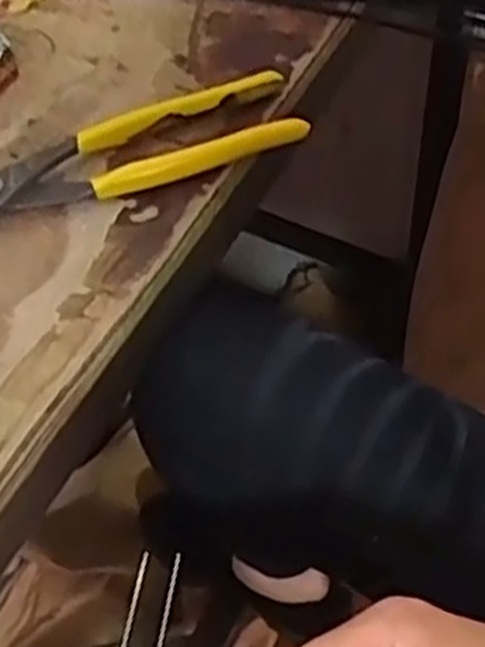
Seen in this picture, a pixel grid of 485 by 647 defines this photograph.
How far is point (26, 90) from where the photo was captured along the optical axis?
498mm

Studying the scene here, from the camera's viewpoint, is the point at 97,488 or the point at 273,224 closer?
the point at 97,488

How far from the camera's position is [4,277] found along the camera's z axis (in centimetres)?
43.2

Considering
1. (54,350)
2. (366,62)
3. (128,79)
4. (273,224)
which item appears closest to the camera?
(54,350)

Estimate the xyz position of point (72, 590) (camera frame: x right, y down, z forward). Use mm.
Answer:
(-182, 287, 984)

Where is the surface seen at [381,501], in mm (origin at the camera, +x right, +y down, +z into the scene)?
(68, 87, 439)

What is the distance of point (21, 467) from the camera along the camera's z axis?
0.385 m

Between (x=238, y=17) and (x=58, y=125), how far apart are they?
0.386 ft

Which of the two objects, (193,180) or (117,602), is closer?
(193,180)

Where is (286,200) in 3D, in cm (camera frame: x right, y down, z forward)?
(5.3, -14.7, 110.6)

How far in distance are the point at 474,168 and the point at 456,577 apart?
0.420 m

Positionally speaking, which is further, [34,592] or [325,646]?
[34,592]

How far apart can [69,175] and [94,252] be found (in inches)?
1.97

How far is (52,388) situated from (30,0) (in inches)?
9.91

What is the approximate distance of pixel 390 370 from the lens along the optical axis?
1.511 ft

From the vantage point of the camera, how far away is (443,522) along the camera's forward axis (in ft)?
1.426

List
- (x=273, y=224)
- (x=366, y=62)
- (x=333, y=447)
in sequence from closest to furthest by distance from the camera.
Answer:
1. (x=333, y=447)
2. (x=366, y=62)
3. (x=273, y=224)

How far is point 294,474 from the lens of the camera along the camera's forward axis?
1.487 ft

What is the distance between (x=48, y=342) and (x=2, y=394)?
3.0 centimetres

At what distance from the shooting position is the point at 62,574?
0.981 metres

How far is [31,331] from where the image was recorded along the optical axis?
41.2 centimetres

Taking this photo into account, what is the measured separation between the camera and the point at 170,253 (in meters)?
0.435
